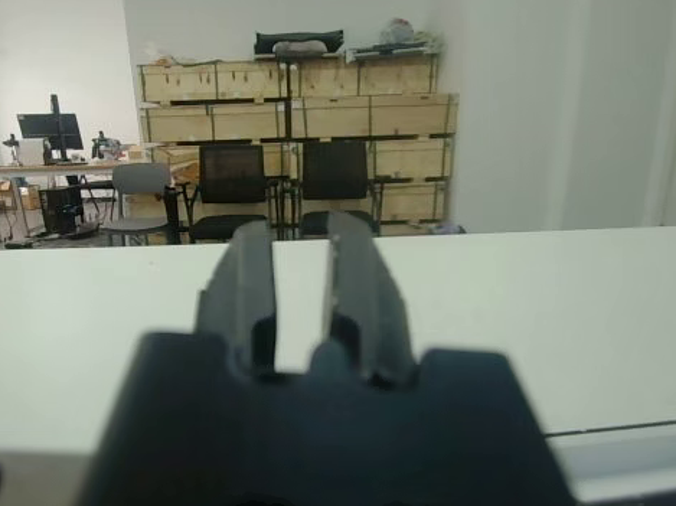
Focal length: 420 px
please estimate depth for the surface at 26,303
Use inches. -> 18.9 in
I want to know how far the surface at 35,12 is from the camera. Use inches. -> 146.3 in
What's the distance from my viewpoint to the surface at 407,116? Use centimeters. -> 291.2 cm
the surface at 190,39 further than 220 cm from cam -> yes
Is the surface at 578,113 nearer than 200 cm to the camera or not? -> no
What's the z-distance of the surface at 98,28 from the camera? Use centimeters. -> 377.6 cm
